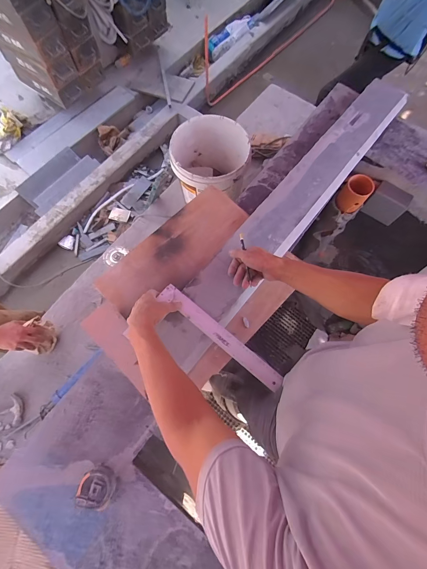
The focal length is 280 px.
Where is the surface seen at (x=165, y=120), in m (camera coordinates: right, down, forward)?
(-0.413, -1.418, 2.403)

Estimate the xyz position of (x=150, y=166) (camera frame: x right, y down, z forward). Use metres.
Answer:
(-0.557, -1.045, 2.448)

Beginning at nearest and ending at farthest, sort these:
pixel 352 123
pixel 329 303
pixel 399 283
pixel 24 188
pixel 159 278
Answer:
pixel 399 283, pixel 329 303, pixel 159 278, pixel 352 123, pixel 24 188

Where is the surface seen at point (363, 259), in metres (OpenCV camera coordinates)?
(0.756, -0.125, 1.395)

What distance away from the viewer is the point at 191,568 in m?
0.566

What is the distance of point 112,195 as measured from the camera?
7.498 ft

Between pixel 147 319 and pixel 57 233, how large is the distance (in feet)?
6.350

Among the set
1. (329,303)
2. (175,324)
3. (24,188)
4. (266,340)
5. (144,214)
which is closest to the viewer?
(329,303)

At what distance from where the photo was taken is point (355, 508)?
0.593 ft

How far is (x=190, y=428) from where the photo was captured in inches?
14.07

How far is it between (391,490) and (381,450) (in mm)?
27

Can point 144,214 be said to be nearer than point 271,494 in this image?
No

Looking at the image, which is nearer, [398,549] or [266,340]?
[398,549]

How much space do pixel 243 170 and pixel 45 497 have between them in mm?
1085

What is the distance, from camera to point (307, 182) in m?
0.830

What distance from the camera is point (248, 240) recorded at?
0.751 m

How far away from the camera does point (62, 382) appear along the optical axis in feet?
3.581

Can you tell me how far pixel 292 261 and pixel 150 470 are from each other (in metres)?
0.606

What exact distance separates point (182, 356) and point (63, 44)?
8.077 feet

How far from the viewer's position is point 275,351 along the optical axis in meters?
1.880

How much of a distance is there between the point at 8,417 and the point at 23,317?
56.8 cm

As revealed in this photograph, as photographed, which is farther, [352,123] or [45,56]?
[45,56]

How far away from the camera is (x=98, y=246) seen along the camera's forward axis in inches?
86.24
